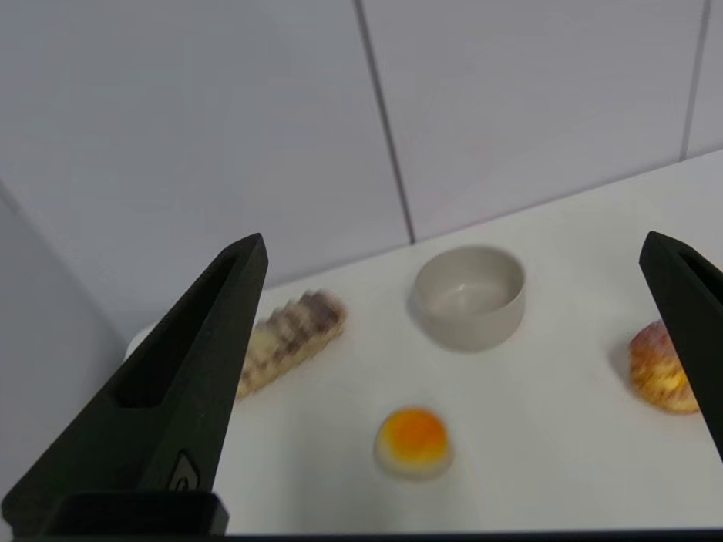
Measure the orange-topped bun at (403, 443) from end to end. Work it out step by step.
Actual size ≈ 5.9 cm
Edges: (375, 443), (448, 443)
Size in the image = 448 - 375 = 73 px
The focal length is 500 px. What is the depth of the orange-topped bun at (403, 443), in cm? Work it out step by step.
Depth = focal length × actual size / size in the image = 500 × 5.9 / 73 = 40.4 cm
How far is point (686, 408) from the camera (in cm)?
39.8
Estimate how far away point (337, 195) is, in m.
0.600
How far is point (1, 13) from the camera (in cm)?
41.8
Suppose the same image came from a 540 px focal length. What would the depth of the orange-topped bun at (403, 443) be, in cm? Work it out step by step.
Depth = focal length × actual size / size in the image = 540 × 5.9 / 73 = 43.6 cm
